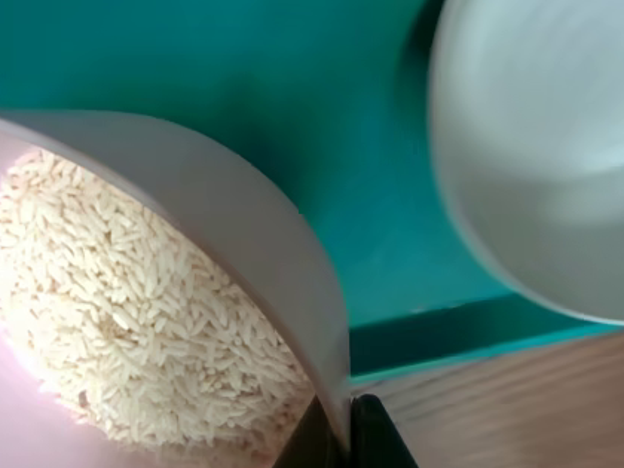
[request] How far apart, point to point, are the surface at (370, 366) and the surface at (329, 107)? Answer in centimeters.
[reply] Around 9.0 cm, point to point.
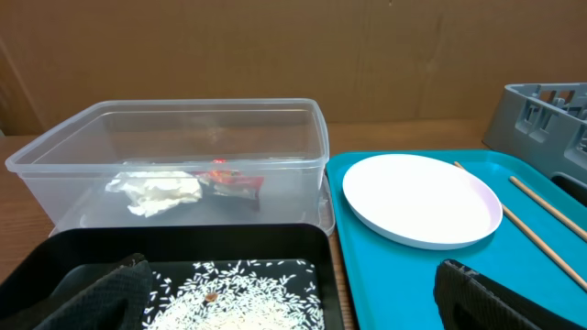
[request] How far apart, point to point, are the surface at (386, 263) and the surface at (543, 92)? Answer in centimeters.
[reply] Around 45.2 cm, point to point.
